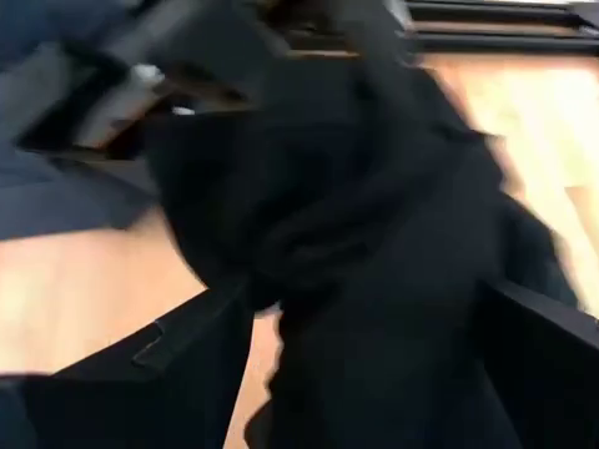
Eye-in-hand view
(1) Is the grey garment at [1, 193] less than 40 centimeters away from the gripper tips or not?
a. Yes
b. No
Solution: a
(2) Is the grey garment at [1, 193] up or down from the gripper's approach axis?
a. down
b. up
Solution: a
